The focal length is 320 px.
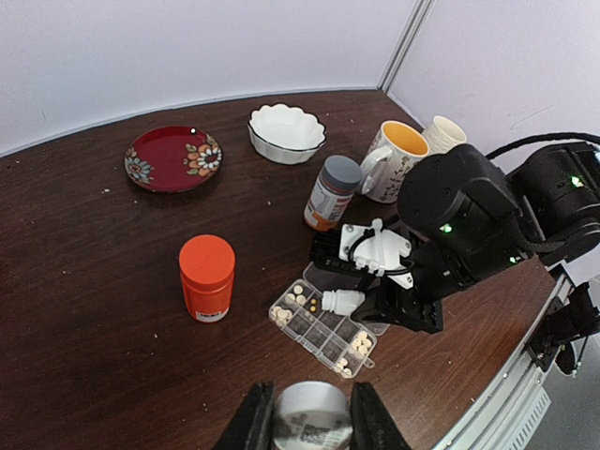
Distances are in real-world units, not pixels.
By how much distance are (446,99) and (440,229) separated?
0.722m

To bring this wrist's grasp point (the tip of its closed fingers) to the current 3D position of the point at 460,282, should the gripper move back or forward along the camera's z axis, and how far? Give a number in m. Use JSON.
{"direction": "forward", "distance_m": 0.157}

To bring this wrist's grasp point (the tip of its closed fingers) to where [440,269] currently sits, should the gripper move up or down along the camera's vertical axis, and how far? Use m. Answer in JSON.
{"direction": "up", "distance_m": 0.022}

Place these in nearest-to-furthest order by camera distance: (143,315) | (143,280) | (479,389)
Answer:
(143,315)
(143,280)
(479,389)

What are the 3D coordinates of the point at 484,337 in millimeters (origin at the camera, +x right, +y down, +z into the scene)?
(281, 164, 432)

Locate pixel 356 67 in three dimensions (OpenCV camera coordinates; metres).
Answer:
(0.131, -0.453, 0.767)

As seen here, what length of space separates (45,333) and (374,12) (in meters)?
0.896

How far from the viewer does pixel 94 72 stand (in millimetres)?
414

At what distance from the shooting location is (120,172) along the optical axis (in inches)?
16.96

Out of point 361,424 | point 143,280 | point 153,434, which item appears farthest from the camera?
point 143,280

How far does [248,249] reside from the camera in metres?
0.417

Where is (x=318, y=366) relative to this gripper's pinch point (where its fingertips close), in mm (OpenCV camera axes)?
(11, 101, 255)

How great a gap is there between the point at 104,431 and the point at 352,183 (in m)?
0.407

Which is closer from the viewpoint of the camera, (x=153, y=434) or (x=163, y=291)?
(x=153, y=434)

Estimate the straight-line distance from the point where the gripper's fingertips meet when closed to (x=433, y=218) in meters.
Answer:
0.141

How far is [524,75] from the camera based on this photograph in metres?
0.549

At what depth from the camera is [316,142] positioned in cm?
54.5

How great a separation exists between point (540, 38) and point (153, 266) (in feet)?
2.847

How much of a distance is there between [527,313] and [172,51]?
82.8 cm

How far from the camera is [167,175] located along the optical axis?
444 mm

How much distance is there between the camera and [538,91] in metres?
0.536

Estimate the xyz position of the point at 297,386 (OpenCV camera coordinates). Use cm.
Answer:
(-0.3, 4.6, 8.8)

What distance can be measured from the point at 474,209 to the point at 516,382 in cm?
39.9

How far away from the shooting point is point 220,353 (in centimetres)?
32.6

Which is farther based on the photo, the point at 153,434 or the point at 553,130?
the point at 553,130

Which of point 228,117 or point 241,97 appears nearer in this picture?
point 228,117

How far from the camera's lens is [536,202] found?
19.5 cm
